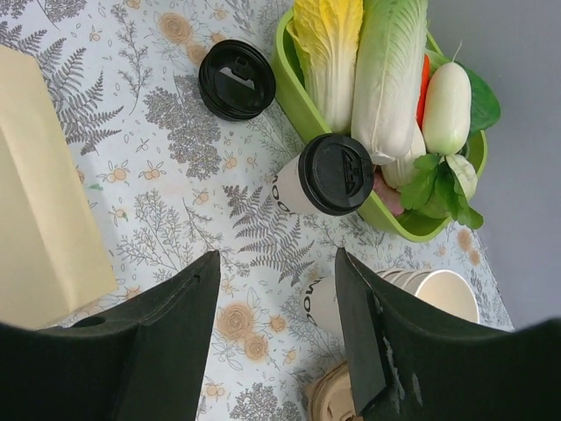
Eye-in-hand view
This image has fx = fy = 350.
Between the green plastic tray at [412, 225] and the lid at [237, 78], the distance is 31.4 cm.
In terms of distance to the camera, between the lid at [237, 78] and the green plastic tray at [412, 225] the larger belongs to the green plastic tray.
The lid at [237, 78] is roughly 8.9 cm across.
